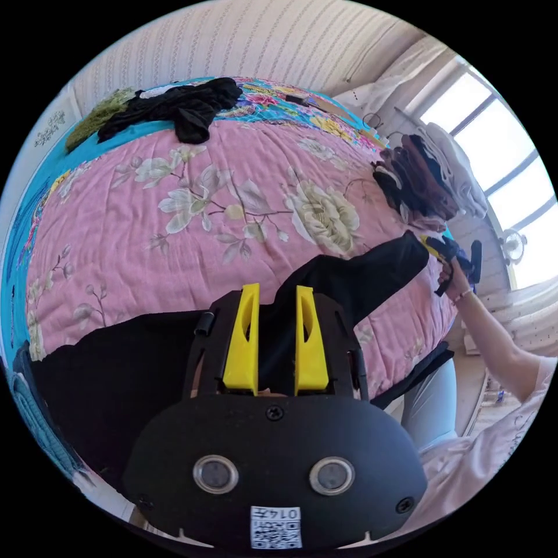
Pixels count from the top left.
measured depth of the spot at (x=372, y=163): 538 millimetres
the spot at (x=414, y=198) depth beyond the spot at (x=271, y=249): 127 millimetres
viewer distance to the spot at (x=244, y=174): 321 millimetres
the spot at (x=271, y=249) / the spot at (x=216, y=153) distance: 304 millimetres
depth order the spot at (x=264, y=401) vs the spot at (x=212, y=278) - farther: the spot at (x=212, y=278)
